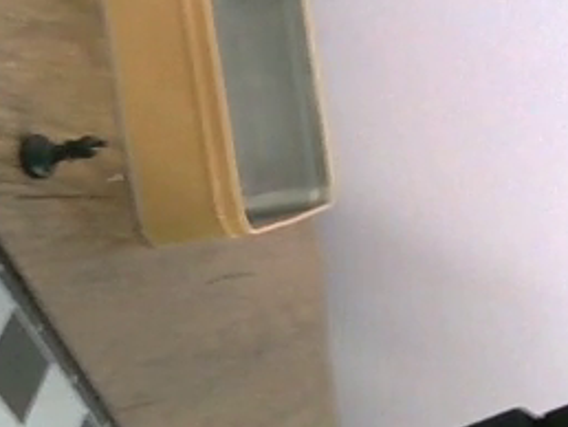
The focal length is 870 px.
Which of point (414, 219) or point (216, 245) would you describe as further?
point (414, 219)

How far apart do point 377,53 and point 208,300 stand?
350mm

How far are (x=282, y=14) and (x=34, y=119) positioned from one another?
0.876ft

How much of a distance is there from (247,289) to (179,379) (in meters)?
0.127

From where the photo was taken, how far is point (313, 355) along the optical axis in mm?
712

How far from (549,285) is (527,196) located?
0.076m

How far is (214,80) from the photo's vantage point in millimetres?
425

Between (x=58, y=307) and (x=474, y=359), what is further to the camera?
(x=474, y=359)

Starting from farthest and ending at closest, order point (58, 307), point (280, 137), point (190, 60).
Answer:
point (280, 137)
point (190, 60)
point (58, 307)

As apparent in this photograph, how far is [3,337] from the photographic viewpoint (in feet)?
0.999

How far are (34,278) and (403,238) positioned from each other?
472 mm

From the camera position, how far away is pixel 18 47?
366 mm

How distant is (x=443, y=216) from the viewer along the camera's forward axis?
0.768 meters

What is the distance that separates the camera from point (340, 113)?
2.607 feet

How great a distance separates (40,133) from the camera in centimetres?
37.5

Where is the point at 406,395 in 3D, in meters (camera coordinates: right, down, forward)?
(0.107, 0.162, 0.778)

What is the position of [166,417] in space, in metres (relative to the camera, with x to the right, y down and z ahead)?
(-0.063, 0.108, 0.452)

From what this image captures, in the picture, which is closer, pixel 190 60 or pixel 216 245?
pixel 190 60

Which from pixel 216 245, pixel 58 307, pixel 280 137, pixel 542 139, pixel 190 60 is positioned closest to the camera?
pixel 58 307

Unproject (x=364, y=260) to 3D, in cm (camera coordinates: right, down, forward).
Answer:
(7.0, 4.3, 78.8)

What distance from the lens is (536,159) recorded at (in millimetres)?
747

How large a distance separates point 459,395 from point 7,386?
21.06 inches

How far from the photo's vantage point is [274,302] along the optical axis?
633 millimetres
